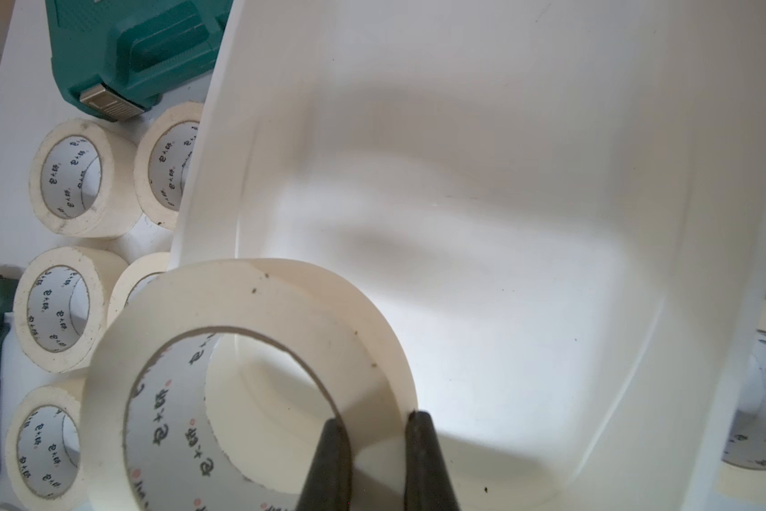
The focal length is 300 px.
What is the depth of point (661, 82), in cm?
23.3
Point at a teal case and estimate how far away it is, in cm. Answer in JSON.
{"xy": [137, 46], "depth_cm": 29.2}
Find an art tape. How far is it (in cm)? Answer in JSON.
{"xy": [164, 149], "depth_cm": 29.0}
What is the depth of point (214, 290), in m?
0.088
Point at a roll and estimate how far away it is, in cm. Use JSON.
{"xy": [80, 179], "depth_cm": 34.0}
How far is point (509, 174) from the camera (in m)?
0.254
